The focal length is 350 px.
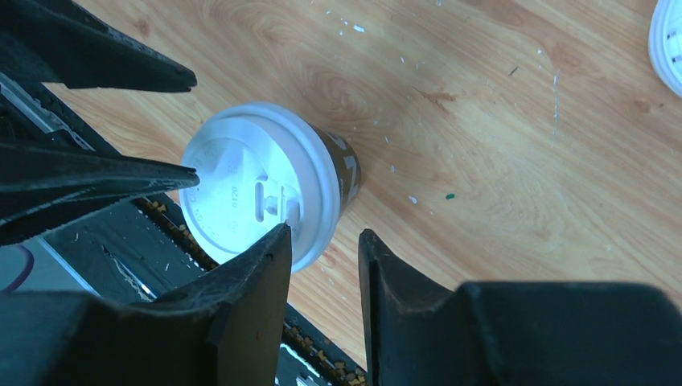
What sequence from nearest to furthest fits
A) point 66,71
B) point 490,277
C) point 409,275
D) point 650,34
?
point 409,275, point 66,71, point 650,34, point 490,277

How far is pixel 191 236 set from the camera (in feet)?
1.112

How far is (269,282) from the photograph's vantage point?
10.3 centimetres

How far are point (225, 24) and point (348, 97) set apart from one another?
0.120m

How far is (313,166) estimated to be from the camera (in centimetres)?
15.5

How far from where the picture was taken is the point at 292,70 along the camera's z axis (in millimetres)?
261

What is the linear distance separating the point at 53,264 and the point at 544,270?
0.489m

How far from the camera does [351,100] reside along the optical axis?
0.250m

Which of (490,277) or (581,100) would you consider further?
(490,277)

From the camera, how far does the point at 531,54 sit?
0.685 ft

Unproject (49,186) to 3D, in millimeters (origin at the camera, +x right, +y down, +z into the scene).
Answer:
(-94, -2, 112)

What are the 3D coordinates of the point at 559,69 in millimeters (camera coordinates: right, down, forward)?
(133, -73, 205)

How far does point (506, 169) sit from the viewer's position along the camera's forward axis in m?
0.223

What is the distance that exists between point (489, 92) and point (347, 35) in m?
0.104

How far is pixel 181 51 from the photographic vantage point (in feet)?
0.958

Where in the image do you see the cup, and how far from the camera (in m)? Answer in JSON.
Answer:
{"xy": [257, 193], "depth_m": 0.161}

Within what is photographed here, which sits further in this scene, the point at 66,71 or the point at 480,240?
the point at 480,240

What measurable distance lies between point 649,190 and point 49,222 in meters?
0.308
